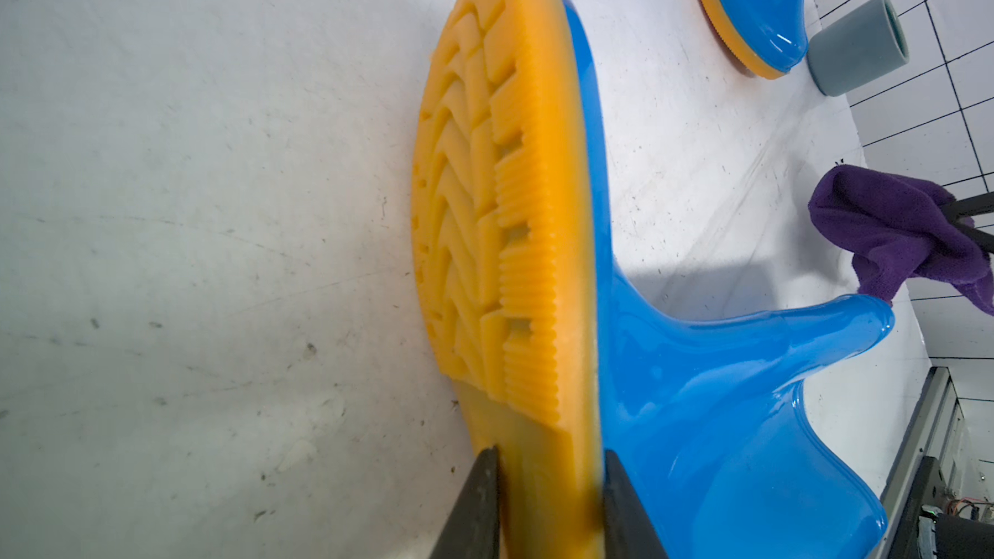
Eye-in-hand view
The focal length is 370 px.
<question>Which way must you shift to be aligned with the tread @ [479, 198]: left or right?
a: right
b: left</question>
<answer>b</answer>
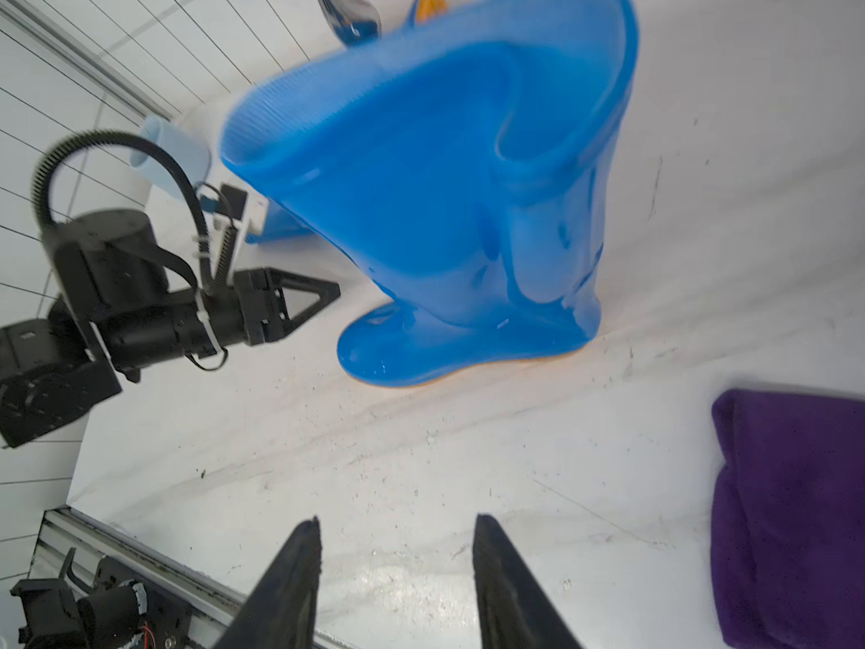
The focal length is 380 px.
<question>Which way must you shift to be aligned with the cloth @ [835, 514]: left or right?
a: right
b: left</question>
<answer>a</answer>
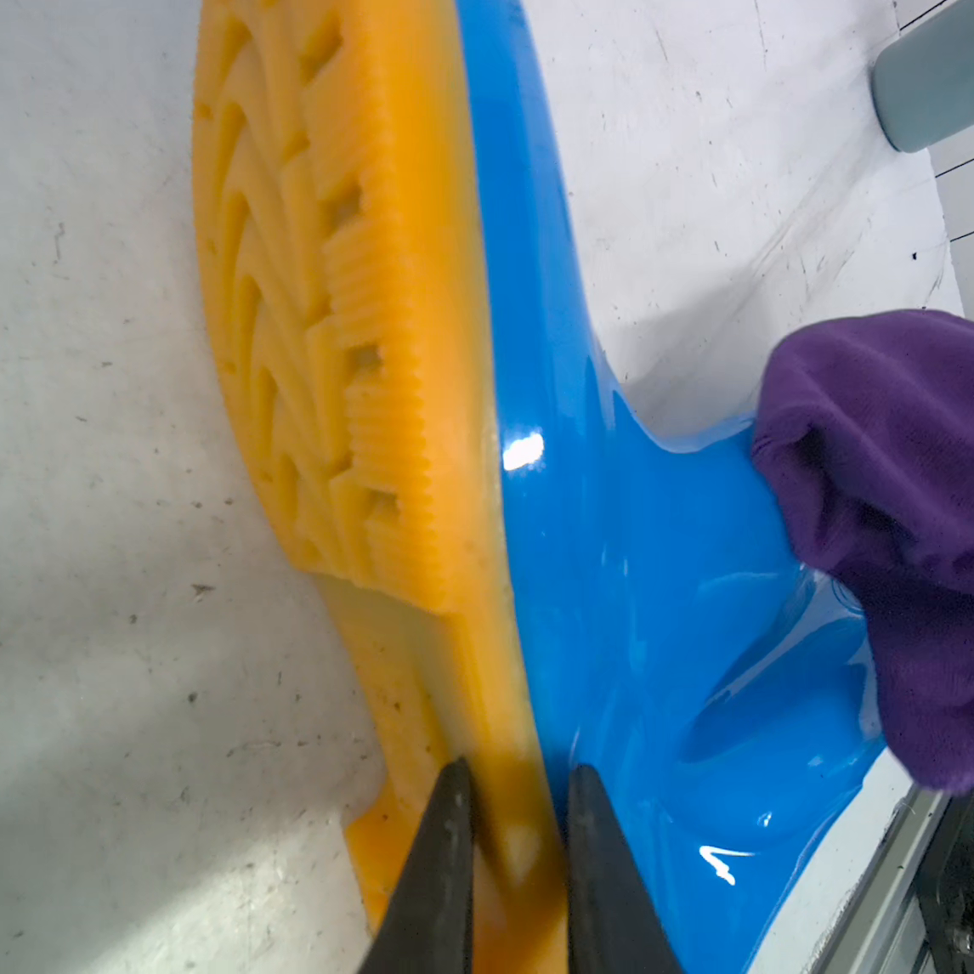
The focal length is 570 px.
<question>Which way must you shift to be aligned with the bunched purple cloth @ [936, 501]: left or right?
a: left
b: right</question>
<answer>b</answer>
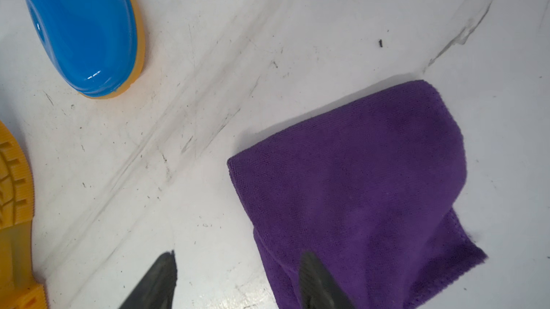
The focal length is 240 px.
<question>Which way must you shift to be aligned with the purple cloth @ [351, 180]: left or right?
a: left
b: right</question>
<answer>b</answer>
